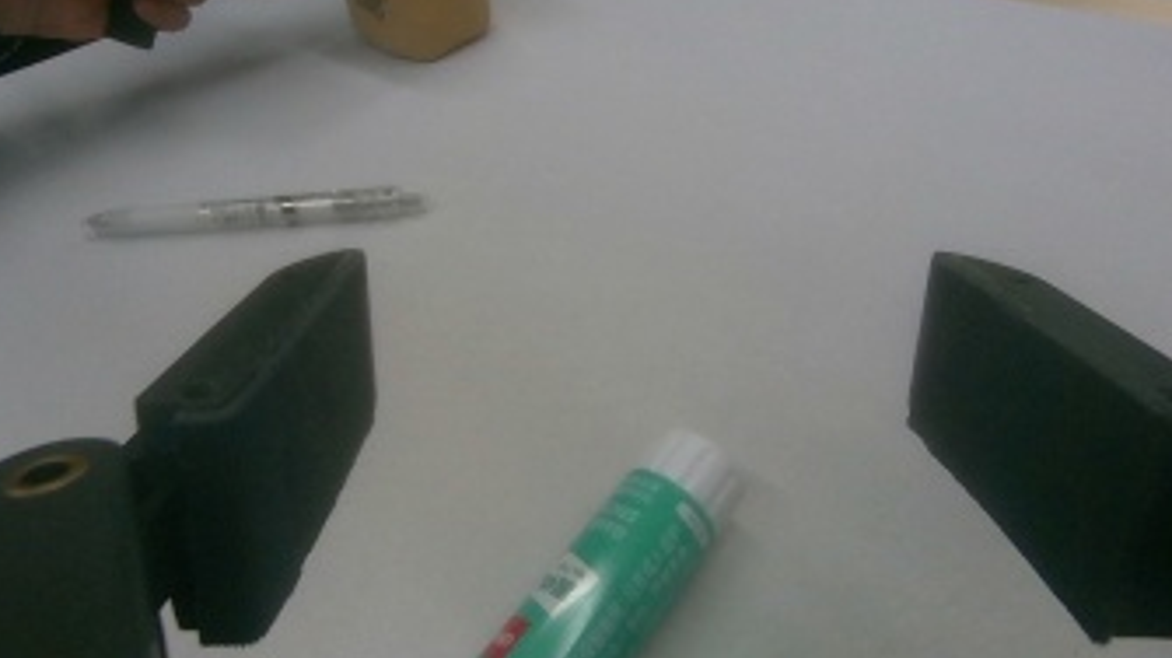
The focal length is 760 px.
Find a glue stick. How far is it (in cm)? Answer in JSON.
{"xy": [596, 607], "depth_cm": 15.2}
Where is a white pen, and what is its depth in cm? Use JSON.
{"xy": [376, 201], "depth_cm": 30.7}
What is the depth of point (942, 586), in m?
0.172
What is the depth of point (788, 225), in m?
0.277
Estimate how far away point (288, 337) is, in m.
0.073
